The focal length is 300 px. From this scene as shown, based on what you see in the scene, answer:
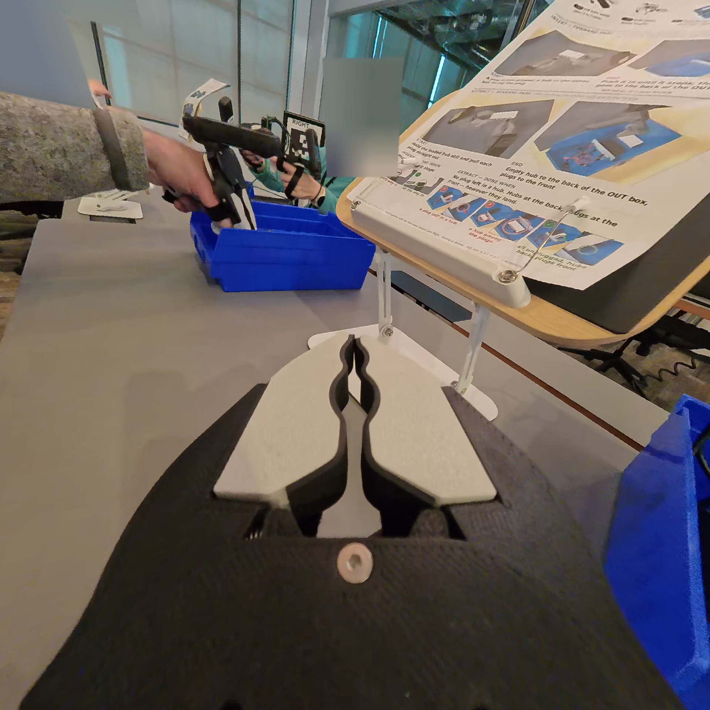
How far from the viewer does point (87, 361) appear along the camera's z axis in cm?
29.4

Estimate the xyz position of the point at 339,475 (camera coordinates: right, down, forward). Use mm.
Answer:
(-4, 30, 74)

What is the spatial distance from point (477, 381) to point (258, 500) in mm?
404

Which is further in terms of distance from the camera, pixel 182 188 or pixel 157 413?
pixel 182 188

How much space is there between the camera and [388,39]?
4618 mm

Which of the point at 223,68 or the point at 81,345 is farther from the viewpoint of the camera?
the point at 223,68

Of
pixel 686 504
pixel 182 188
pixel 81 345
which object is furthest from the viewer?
pixel 182 188

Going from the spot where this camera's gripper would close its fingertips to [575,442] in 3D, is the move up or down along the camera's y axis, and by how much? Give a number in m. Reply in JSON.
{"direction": "down", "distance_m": 0.112}

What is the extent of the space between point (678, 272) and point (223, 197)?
1.658 ft

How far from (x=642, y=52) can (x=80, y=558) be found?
0.601 m

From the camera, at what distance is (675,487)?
0.197m

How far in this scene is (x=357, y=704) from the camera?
0.037m

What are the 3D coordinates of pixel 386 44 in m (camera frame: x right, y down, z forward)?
(0.497, -4.833, 4.632)

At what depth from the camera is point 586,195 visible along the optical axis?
22.8 centimetres

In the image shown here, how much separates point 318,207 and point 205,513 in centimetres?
141.1

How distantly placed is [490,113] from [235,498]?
16.68 inches

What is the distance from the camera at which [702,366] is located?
307.8 cm

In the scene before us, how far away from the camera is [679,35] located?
28.0 centimetres

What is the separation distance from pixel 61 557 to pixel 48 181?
41.1 centimetres

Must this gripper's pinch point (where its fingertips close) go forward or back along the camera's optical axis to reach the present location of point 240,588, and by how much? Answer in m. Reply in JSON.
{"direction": "back", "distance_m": 0.098}

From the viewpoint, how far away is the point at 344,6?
376.0cm

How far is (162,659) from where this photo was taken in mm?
40

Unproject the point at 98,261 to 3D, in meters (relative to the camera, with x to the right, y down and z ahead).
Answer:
(-0.400, -0.145, 0.464)

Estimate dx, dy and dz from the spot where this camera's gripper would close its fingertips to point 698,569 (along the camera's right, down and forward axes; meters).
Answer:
(0.157, 0.106, -0.008)

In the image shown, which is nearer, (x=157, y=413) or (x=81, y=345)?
(x=157, y=413)

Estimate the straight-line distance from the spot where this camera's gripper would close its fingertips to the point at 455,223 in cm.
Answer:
19.2

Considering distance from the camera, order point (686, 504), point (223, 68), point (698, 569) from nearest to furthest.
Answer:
point (698, 569) → point (686, 504) → point (223, 68)
